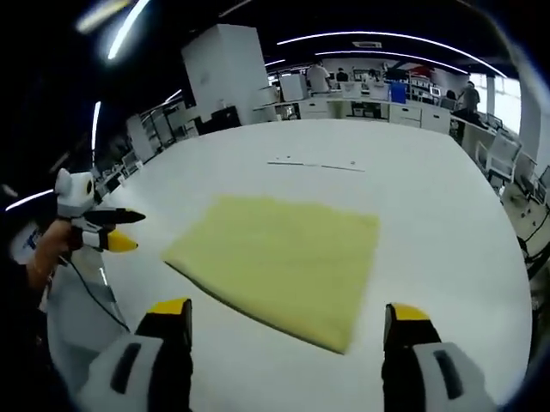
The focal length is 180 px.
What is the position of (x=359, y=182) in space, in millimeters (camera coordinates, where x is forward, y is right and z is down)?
(381, 169, -86)

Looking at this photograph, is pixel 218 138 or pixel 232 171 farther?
pixel 218 138

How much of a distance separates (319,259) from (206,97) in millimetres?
3294

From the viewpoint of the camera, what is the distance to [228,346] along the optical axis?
6.96 inches

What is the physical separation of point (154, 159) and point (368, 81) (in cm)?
257.5

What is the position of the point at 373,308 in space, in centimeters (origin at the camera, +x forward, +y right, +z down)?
(18.2, 10.7, 10.8)

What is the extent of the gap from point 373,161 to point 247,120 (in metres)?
2.639

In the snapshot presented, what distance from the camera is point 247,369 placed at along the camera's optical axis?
0.499ft

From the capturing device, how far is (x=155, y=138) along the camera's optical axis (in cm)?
445.2

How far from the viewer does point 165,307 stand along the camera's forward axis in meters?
0.081

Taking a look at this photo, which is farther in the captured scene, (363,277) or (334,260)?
(334,260)

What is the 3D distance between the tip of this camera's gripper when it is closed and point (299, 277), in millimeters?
113

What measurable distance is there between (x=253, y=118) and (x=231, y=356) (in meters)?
3.053

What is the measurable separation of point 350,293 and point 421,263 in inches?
4.77

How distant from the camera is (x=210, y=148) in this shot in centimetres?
90.5

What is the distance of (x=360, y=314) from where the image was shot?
0.181m

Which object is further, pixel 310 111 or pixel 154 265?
pixel 310 111

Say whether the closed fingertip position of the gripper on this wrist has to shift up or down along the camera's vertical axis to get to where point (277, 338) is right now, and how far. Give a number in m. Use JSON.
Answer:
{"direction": "down", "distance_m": 0.084}

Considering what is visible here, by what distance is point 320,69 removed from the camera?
3.056m

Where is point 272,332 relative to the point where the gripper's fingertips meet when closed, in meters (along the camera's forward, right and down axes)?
(0.058, -0.026, 0.079)

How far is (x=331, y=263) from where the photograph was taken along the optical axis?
243 millimetres

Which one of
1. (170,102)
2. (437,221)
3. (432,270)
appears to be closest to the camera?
(432,270)

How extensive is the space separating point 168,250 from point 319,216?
322mm

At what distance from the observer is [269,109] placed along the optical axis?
2.731 meters

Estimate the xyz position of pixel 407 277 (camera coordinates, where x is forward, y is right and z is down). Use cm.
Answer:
(19.7, 16.7, 7.9)

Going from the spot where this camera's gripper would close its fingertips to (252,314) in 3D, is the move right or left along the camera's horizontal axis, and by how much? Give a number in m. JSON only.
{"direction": "left", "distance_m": 0.054}

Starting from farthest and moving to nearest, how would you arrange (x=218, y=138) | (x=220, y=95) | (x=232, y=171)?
(x=220, y=95), (x=218, y=138), (x=232, y=171)
